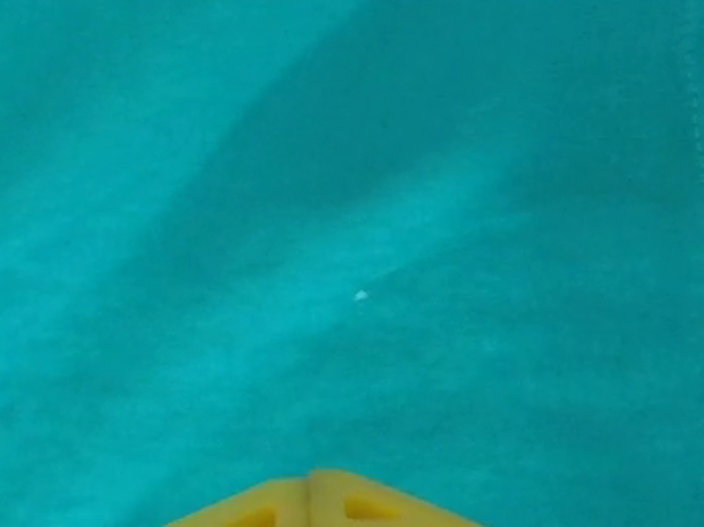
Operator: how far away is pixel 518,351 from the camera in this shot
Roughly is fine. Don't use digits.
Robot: fourteen centimetres
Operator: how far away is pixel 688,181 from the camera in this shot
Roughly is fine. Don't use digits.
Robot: thirteen centimetres
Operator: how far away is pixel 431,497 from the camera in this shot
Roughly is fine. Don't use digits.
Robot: fifteen centimetres
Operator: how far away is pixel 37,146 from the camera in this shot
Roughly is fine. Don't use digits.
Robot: fifteen centimetres
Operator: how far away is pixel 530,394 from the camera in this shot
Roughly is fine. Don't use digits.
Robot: fourteen centimetres
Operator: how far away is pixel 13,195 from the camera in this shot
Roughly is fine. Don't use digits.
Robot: fifteen centimetres
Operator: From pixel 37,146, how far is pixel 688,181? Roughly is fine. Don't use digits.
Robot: twelve centimetres
